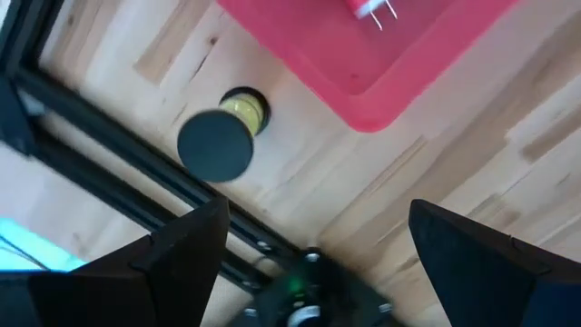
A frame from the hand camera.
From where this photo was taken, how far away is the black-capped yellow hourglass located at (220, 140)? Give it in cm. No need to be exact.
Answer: 17
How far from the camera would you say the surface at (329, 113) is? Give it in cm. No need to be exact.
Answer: 26
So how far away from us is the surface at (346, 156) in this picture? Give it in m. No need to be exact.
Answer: 0.28
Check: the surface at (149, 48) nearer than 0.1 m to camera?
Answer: no
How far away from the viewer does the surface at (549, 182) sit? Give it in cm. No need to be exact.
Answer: 28
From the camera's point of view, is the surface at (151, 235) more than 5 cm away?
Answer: yes
